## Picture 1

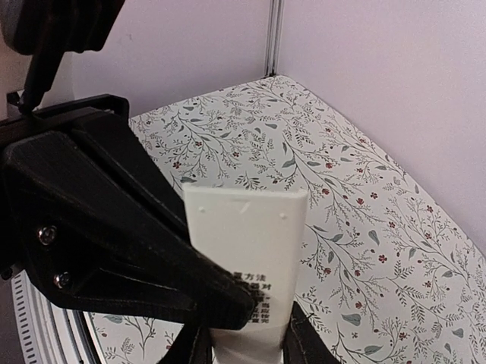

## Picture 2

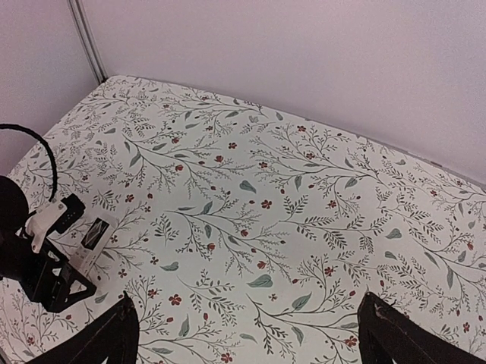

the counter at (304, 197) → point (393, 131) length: 0.253m
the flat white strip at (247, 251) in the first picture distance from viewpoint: 0.062m
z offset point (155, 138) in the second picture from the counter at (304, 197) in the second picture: 0.094m
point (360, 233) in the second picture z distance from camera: 0.369m
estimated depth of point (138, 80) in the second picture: 0.661m
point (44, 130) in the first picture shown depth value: 0.060m
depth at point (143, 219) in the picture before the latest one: 0.061m
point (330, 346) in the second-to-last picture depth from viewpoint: 0.306m
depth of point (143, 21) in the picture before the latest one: 0.523m
